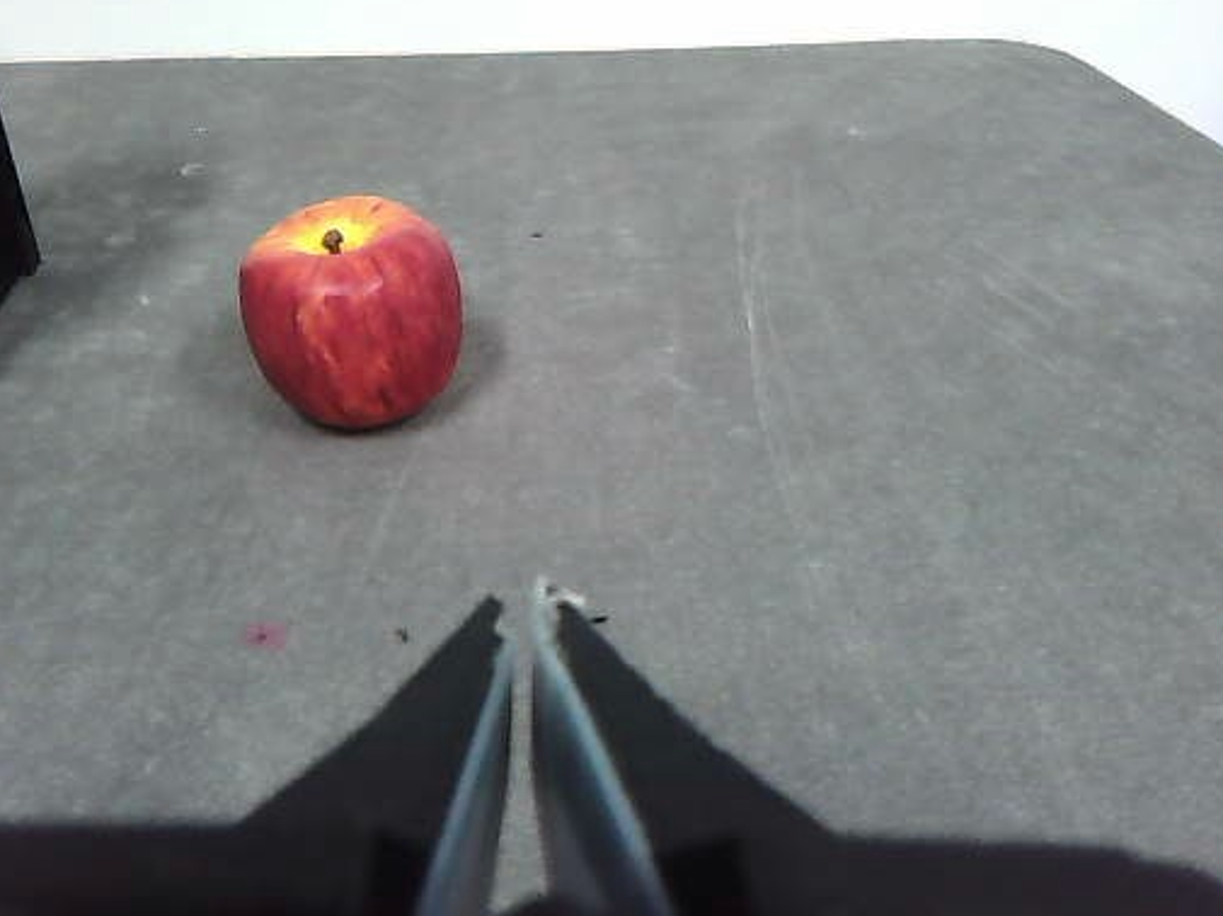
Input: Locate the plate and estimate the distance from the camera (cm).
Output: I can't spot any plate.
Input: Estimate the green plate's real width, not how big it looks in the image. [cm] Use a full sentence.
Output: I don't see the green plate anywhere in the frame.
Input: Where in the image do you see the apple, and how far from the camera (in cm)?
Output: <352, 313>, 33.4 cm
